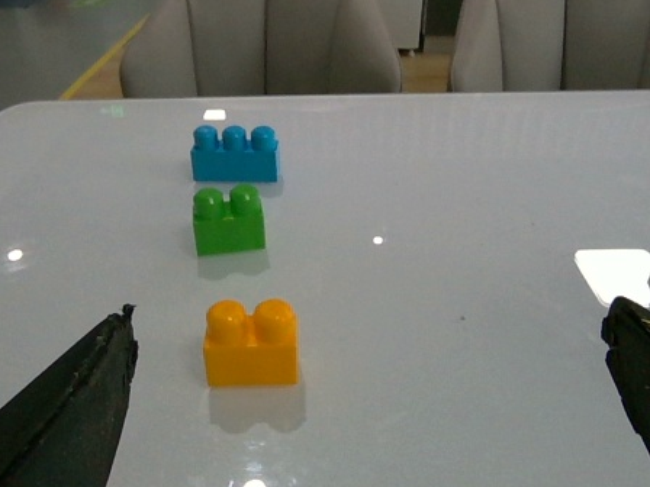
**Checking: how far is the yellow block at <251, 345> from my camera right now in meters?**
0.382m

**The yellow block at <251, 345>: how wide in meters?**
0.063m

